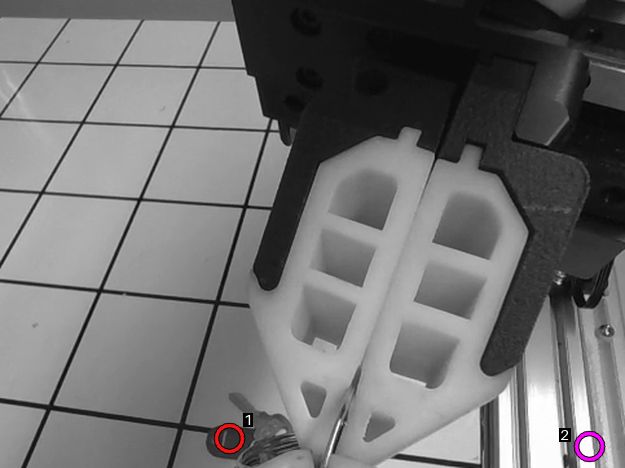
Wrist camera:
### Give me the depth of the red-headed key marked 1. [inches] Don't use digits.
Thirteen inches

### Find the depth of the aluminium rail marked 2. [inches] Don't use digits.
Thirteen inches

